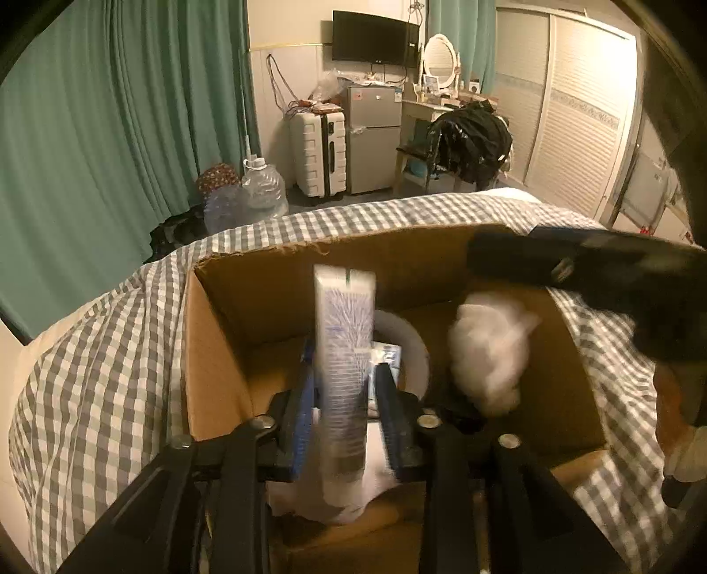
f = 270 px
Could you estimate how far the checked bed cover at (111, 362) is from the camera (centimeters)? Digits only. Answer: 16.5
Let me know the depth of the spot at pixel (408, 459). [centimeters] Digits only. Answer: 6.6
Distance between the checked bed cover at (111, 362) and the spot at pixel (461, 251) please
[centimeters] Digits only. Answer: 29.8
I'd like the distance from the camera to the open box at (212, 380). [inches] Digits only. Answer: 4.7
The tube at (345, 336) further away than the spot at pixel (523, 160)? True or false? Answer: False
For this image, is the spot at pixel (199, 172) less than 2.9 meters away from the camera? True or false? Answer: True
